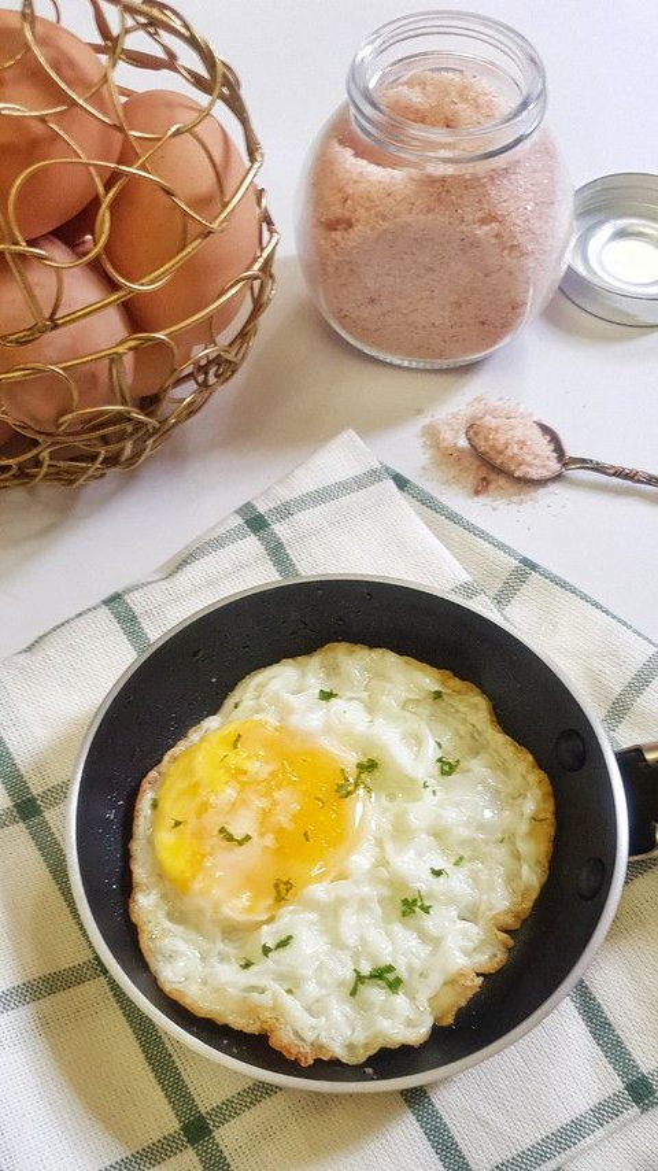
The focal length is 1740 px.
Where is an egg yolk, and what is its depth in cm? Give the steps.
Position in the image: (254, 817)
Opposite edges: (155, 853), (358, 787)
Size in pixels = sqrt((358 - 155)^2 + (853 - 787)^2) = 213 px
True size ≈ 4.6 cm
Depth = focal length * true size / size in pixels = 1740 * 4.6 / 213 = 37.6 cm
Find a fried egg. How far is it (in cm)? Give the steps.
Position in the image: (340, 853)
Opposite edges: (159, 985), (501, 730)
Size in pixels = sqrt((501 - 159)^2 + (985 - 730)^2) = 427 px
True size ≈ 9.1 cm
Depth = focal length * true size / size in pixels = 1740 * 9.1 / 427 = 37.1 cm
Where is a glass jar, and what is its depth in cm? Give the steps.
Position in the image: (436, 195)
Opposite edges: (414, 365), (458, 14)
Size in pixels = sqrt((458 - 414)^2 + (365 - 14)^2) = 354 px
True size ≈ 9.0 cm
Depth = focal length * true size / size in pixels = 1740 * 9.0 / 354 = 44.2 cm
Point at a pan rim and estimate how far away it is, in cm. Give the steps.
Position in the image: (346, 1083)
Opposite edges: (66, 841), (621, 886)
Size in pixels = sqrt((621 - 66)^2 + (886 - 841)^2) = 557 px
True size ≈ 10.9 cm
Depth = focal length * true size / size in pixels = 1740 * 10.9 / 557 = 34.1 cm
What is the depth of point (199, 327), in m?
0.420
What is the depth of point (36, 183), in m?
0.380
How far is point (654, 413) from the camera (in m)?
0.474
